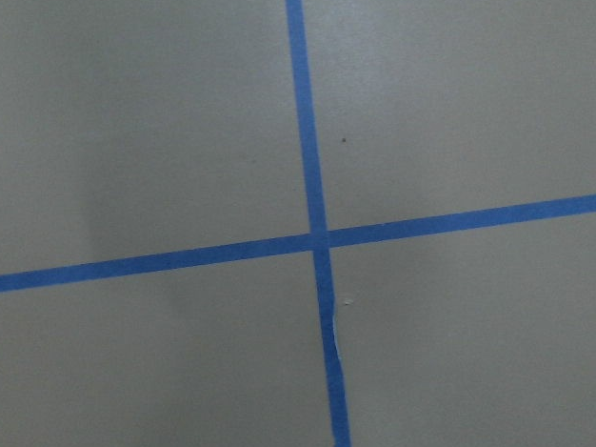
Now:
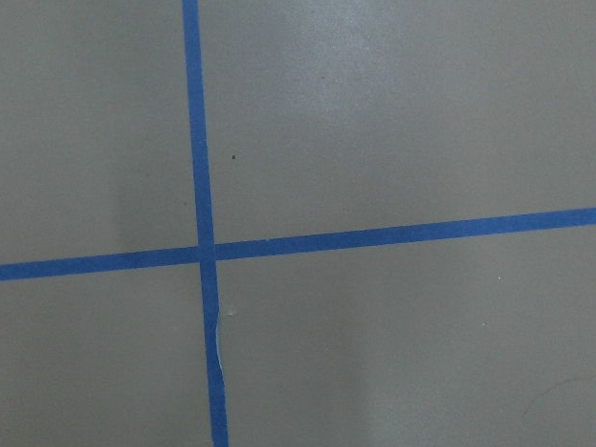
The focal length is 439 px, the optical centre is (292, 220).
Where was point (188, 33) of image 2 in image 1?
[291, 13]
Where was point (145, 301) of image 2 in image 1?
[256, 292]
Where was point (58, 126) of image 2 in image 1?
[157, 111]
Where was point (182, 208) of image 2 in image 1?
[292, 194]
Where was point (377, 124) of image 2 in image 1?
[490, 104]
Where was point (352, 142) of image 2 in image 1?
[465, 123]
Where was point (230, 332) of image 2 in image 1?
[348, 321]
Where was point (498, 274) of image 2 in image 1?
out of view
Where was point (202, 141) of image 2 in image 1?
[310, 125]
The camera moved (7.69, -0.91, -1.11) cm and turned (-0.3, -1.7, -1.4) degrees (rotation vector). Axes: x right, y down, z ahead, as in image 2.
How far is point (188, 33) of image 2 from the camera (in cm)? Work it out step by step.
Same point in image 1: (291, 13)
Lens distortion: small
Corrected for the turn = (291, 13) rotated by (0.3, 1.7, 1.4) degrees = (309, 10)
Disparity in x = 309 - 188 = 121 px
Pixels from centre = 309 - 292 = 17 px
Depth = (focal length * move right - pixels from centre * move ahead) / disparity = (439 * 7.69 - 17 * (-1.11)) / 121 = (3375.91 - (-18.87)) / 121 = 3394.78 / 121 = 28.1 cm
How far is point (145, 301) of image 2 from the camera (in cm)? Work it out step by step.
Same point in image 1: (256, 292)
Lens distortion: small
Corrected for the turn = (256, 292) rotated by (0.3, 1.7, 1.4) degrees = (267, 289)
Disparity in x = 267 - 145 = 122 px
Pixels from centre = 267 - 292 = -25 px
Depth = (focal length * move right - pixels from centre * move ahead) / disparity = (439 * 7.69 - (-25) * (-1.11)) / 122 = (3375.91 - 27.75) / 122 = 3348.16 / 122 = 27.4 cm
